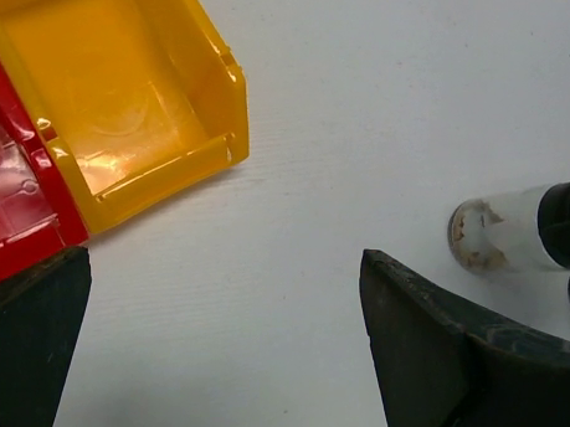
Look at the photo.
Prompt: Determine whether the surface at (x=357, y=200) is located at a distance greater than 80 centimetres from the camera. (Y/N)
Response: N

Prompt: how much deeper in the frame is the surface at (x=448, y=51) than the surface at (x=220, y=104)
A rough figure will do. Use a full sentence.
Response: Along the depth axis, the surface at (x=448, y=51) lies beyond the surface at (x=220, y=104) by 14 centimetres.

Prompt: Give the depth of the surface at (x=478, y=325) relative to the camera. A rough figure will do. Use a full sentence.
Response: From the viewpoint of this photo, the surface at (x=478, y=325) is 9 centimetres away.

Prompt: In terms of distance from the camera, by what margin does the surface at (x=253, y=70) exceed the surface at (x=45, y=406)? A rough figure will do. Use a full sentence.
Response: With the surface at (x=45, y=406) set to zero depth, the surface at (x=253, y=70) sits at 27 centimetres.

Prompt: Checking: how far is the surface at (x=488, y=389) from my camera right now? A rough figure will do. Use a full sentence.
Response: The camera is separated from the surface at (x=488, y=389) by 8 centimetres.

